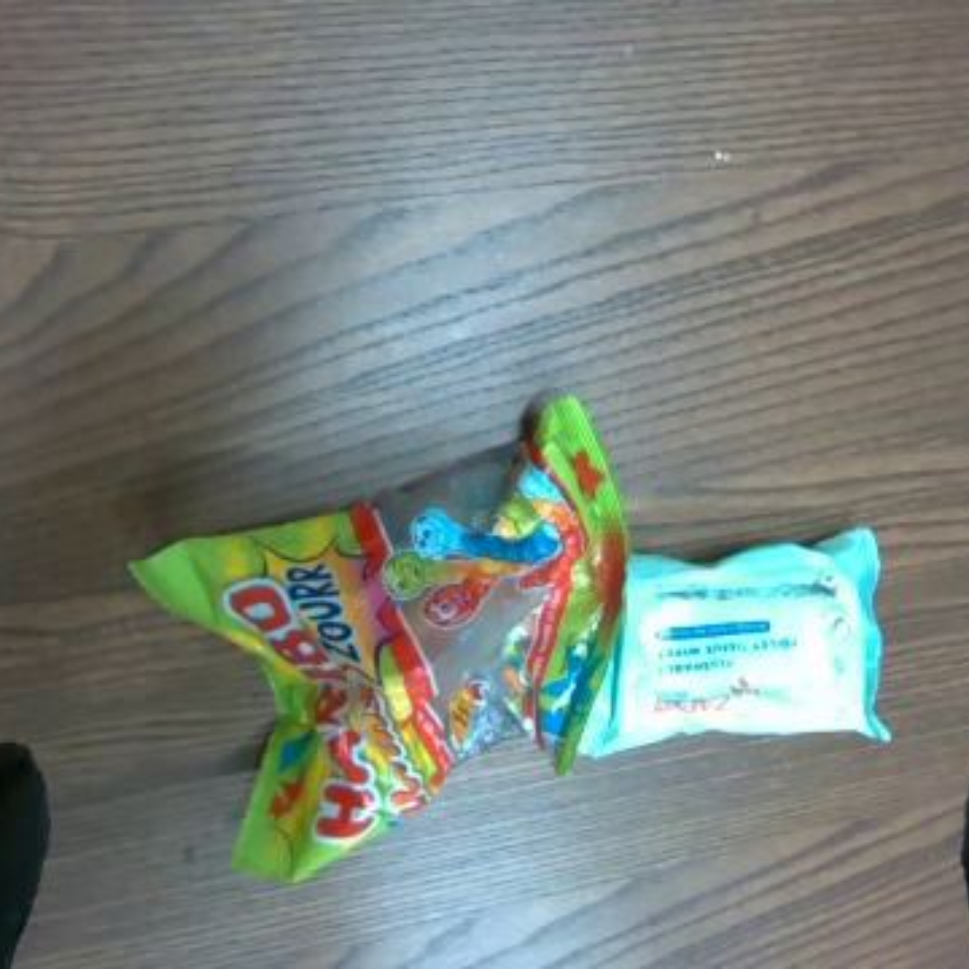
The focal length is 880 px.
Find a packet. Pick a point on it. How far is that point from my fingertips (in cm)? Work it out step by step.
Where the fingertips would meet: pixel (485, 796), depth ≈ 9.5 cm
Packet: pixel (749, 647), depth ≈ 33.3 cm
Ahead = object depth − fingertip depth = 33.3 − 9.5 = 23.8 cm
Right of the fingertips ≈ 9.8 cm
Down from the fingertips ≈ 2.7 cm
Straight-line distance = √(ahead² + right² + down²) = √(23.8² + 9.8² + 2.7²) = 25.9 cm
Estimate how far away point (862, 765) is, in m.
0.386
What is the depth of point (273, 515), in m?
0.323
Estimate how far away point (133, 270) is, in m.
0.304
